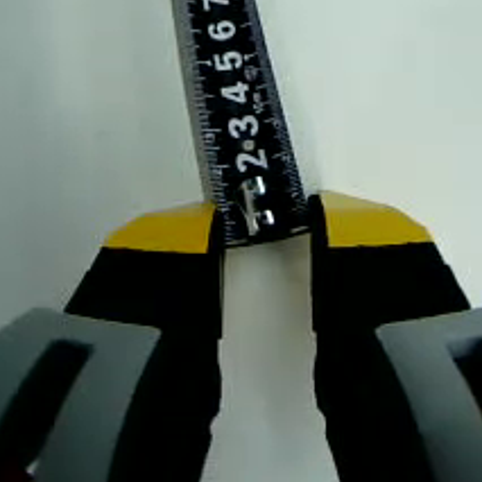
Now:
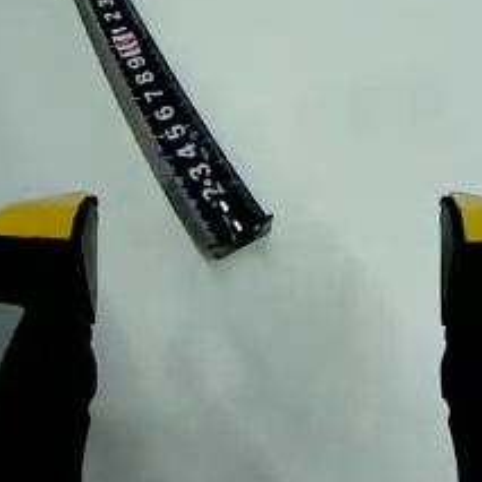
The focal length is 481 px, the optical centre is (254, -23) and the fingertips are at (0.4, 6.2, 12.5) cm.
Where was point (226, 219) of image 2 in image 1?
[254, 208]
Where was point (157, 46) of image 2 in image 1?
out of view
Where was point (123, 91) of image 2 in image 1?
out of view
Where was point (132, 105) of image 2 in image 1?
[183, 7]
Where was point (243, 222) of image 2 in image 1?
[277, 215]
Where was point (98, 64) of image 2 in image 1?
out of view
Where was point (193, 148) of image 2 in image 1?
[245, 90]
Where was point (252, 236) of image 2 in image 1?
[282, 236]
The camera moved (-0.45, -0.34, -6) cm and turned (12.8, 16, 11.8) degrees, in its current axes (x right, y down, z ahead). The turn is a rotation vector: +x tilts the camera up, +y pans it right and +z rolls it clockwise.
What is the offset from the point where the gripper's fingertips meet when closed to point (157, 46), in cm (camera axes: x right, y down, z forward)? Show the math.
Match in image 1: out of view, so can't triangulate
Depth ≈ 21.2 cm
Right of the camera = (x - centre x) × depth / focal length = (157 - 254) × 21.2 / 481 = -4.3 cm
Down from the camera = (y - centre y) × depth / focal length = (46 - (-23)) × 21.2 / 481 = 3.0 cm
From the fingertips = (right, down, depth) - fingertips = (-4.3, 3.0, 21.2) - (0.4, 6.2, 12.5) = (-4.7, -3.2, 8.7) cm
Between the fingers? no
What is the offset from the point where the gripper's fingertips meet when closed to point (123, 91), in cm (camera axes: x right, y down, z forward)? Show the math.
Match in image 1: out of view, so can't triangulate
Depth ≈ 20.7 cm
Right of the camera ≈ -5.9 cm
Down from the camera ≈ 5.1 cm
From the fingertips = (right, down, depth) - fingertips = (-5.9, 5.1, 20.7) - (0.4, 6.2, 12.5) = (-6.3, -1.1, 8.2) cm
Between the fingers? no
